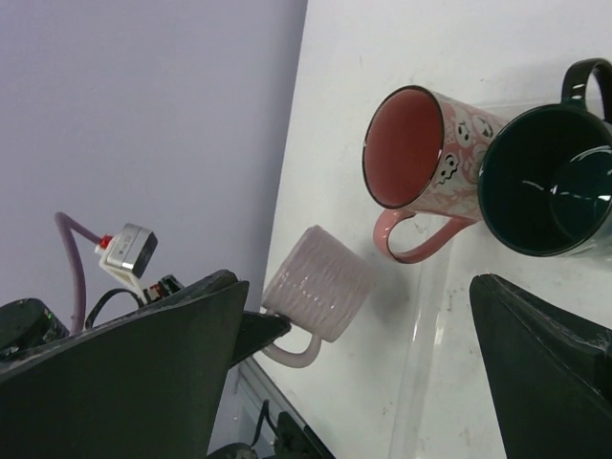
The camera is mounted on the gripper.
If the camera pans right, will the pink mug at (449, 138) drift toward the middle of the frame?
yes
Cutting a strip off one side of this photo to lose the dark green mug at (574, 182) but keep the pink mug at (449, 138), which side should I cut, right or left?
right
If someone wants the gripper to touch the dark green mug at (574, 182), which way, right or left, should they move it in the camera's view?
right
